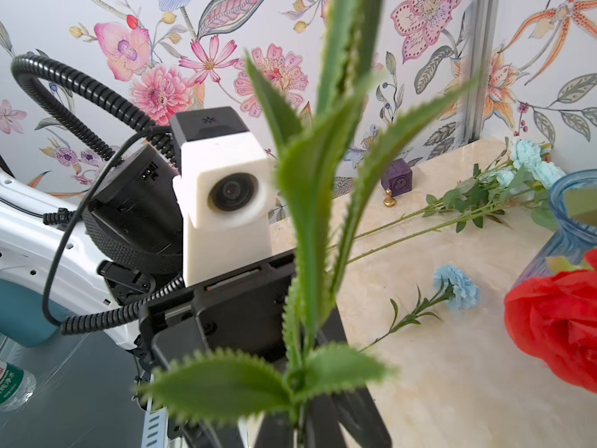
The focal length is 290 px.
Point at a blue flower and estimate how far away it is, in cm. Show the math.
Pixel: (467, 294)
Opposite edges: (442, 266), (470, 307)
Size in pixels = √((470 - 442)² + (307 - 266)²) = 50 px
True size ≈ 7.5 cm
Depth = focal length · true size / size in pixels = 290 · 7.5 / 50 = 43.5 cm
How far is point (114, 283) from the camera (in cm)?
22.1
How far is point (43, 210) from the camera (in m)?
0.276
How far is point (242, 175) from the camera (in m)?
0.109
